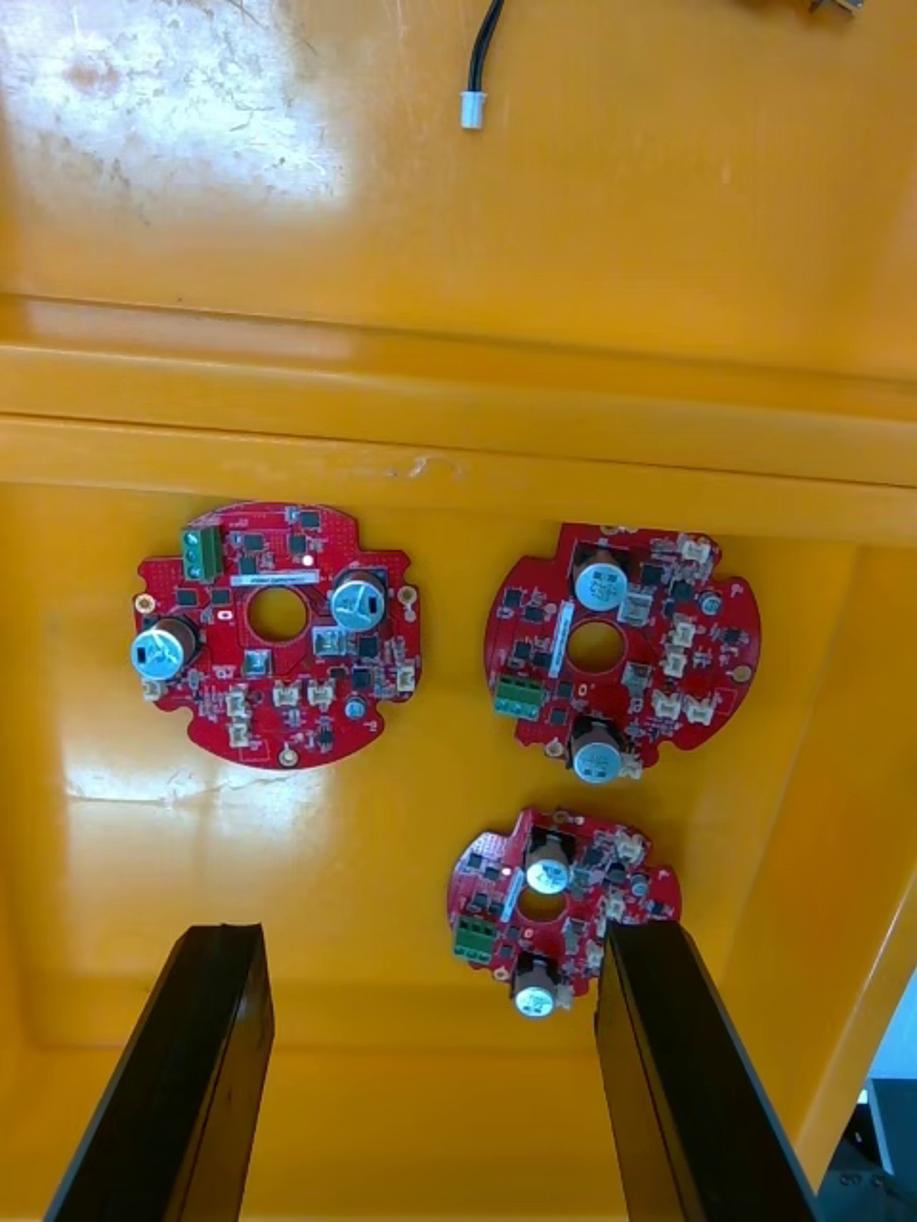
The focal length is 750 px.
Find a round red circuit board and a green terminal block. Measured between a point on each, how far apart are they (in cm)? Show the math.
Round red circuit board: at (688, 652), depth ≈ 24.9 cm
Green terminal block: at (201, 554), depth ≈ 22.9 cm
Offset in the image plane ≈ 15.8 cm
Depth offset = 24.9 − 22.9 = 2.0 cm
Total distance = √(offset in the image plane² + depth offset²) = √(15.8² + 2.0²) = 15.9 cm
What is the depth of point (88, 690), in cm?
25.9
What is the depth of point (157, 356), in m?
0.158
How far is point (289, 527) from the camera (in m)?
0.238
